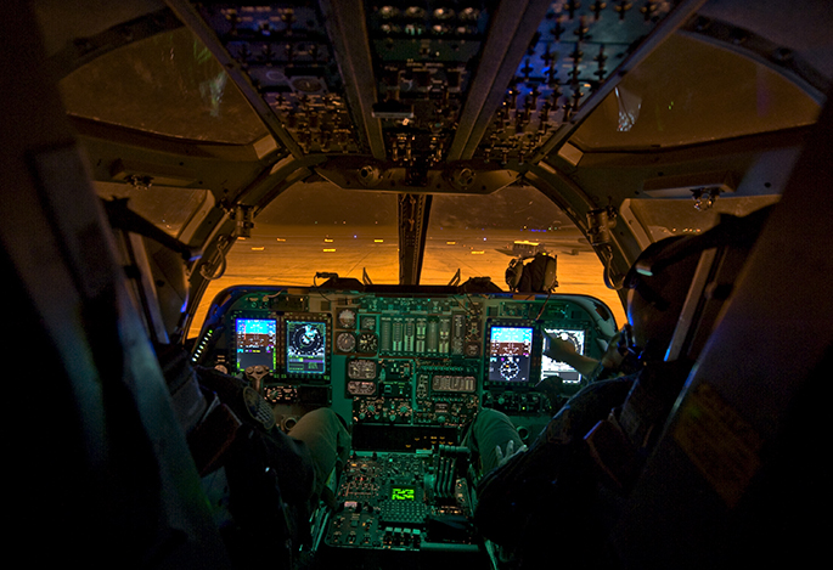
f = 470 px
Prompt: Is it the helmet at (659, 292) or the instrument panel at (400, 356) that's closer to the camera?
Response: the helmet

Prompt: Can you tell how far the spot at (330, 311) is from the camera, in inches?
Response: about 72.1 in

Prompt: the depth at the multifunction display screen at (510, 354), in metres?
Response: about 1.829 m

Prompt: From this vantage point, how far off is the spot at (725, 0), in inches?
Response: about 33.6 in

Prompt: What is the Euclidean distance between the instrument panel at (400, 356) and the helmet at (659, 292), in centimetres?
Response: about 110.4 cm

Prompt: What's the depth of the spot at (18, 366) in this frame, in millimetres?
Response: about 505 mm

